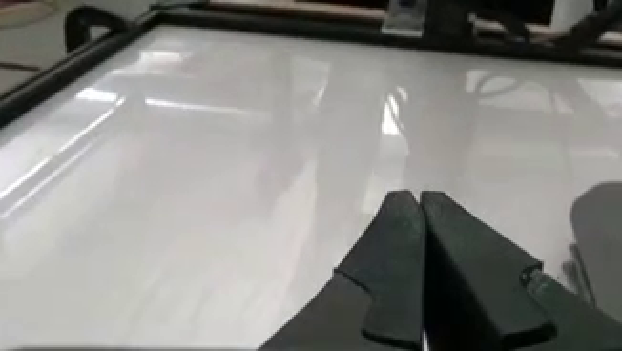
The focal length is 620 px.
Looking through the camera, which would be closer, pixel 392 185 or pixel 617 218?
pixel 617 218

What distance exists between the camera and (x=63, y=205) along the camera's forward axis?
17.32 inches

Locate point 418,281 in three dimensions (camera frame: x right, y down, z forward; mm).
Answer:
(13, 12, 73)

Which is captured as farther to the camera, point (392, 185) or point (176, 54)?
point (176, 54)

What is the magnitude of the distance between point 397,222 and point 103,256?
0.331m

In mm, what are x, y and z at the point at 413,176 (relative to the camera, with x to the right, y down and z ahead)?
(81, 0, 482)

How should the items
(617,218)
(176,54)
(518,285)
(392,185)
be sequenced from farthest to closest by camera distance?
(176,54), (392,185), (617,218), (518,285)

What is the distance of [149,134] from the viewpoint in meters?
0.538

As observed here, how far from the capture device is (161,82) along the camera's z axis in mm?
646

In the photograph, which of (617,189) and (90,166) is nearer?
(617,189)

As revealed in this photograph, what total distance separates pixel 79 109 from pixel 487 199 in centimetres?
37.2

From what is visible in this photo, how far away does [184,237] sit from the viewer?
0.410 m

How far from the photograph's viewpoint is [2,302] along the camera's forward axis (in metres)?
0.351

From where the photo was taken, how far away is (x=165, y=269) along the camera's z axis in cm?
37.9

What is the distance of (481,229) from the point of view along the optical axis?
87 millimetres

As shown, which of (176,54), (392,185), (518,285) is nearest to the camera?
(518,285)

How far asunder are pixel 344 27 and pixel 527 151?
0.352m

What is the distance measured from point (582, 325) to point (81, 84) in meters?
0.637

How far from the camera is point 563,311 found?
0.211 ft

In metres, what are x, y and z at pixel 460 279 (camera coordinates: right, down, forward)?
(0.018, 0.013, 0.076)

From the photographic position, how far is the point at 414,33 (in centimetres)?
75.6

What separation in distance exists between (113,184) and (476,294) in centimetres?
42.9

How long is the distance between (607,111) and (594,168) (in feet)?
0.457
